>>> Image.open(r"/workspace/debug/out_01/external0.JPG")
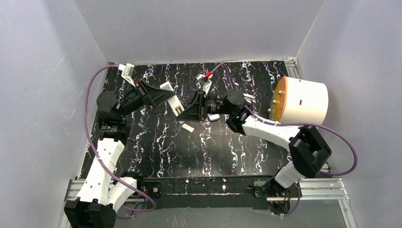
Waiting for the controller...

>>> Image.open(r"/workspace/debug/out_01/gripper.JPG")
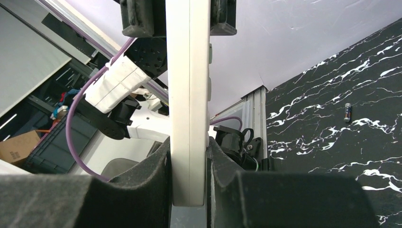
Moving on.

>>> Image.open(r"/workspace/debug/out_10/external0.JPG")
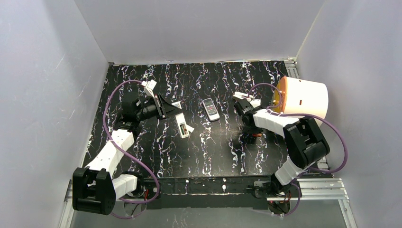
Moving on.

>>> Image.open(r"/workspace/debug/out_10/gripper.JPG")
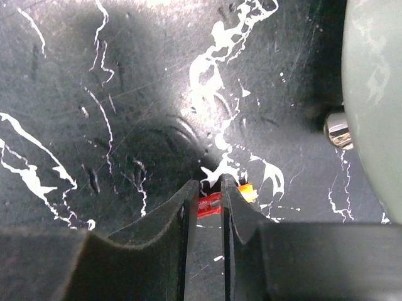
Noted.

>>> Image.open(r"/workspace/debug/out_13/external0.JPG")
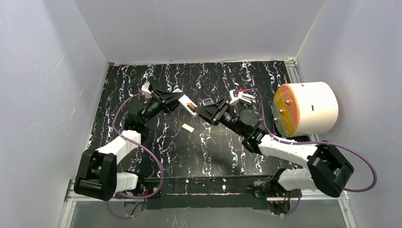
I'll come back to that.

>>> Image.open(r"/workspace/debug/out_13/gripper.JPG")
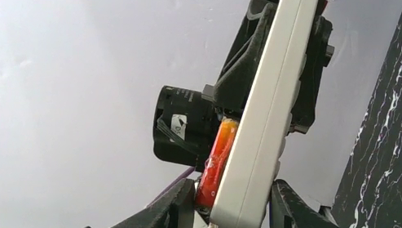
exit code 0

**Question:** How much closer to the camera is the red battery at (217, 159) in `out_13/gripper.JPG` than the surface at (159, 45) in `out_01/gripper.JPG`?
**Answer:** 12.0 centimetres

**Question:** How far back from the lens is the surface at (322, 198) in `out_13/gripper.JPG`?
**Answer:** 72.4 centimetres

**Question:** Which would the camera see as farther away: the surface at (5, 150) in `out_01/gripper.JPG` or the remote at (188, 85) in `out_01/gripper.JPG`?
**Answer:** the surface at (5, 150) in `out_01/gripper.JPG`

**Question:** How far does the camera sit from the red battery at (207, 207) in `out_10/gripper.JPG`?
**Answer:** 15.8 centimetres

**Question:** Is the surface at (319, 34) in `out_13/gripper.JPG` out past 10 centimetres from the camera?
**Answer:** yes

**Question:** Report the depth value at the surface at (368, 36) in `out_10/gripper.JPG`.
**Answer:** 10.2 centimetres

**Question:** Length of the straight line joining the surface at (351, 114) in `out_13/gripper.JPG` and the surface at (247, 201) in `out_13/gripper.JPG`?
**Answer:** 63.5 centimetres

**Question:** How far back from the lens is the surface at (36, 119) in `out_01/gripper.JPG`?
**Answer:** 260.6 centimetres

